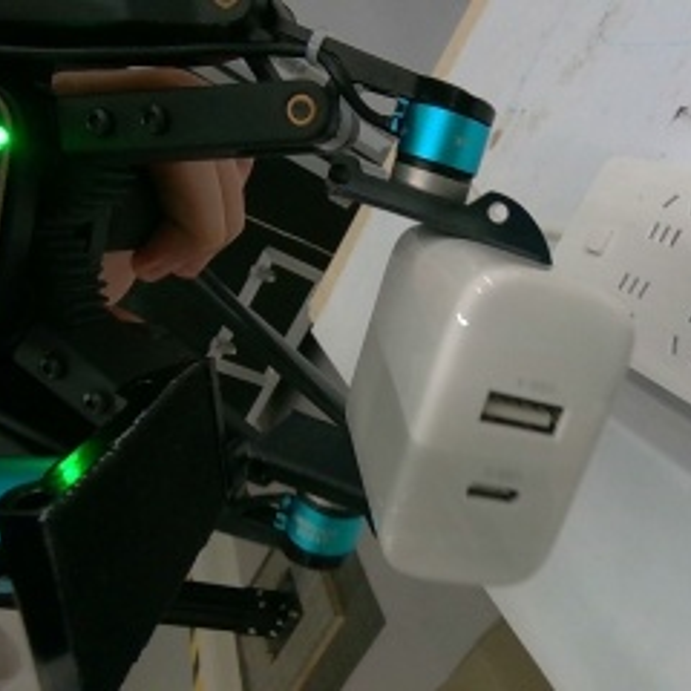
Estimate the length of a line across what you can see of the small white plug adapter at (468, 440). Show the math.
Actual size: about 3.9 cm
Edges: (426, 576), (524, 263)
Size in the image = sqrt((524 - 426)^2 + (576 - 263)^2) = 328 px
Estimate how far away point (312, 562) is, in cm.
10.6
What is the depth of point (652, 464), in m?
0.263
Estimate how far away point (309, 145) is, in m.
0.089
